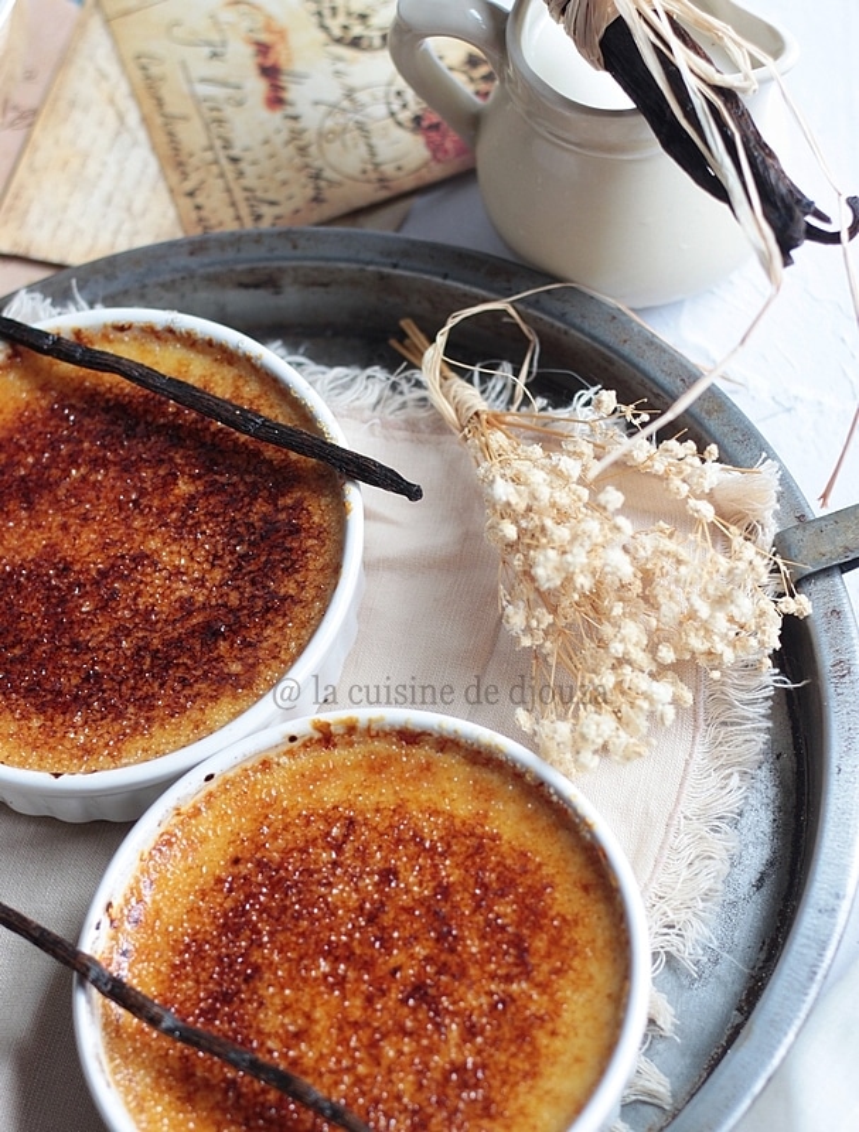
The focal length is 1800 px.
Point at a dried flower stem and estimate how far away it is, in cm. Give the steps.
Position in the image: (607, 561)
Edges: (467, 310), (688, 701)
Span in pixels = √((688 − 467)² + (701 − 310)²) = 449 px
Physical span ≈ 10.3 cm
Depth = focal length × physical span ÷ span in pixels = 1800 × 10.3 ÷ 449 = 41.3 cm
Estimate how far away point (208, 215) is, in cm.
52.4
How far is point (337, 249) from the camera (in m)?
0.478
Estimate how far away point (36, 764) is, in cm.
41.3
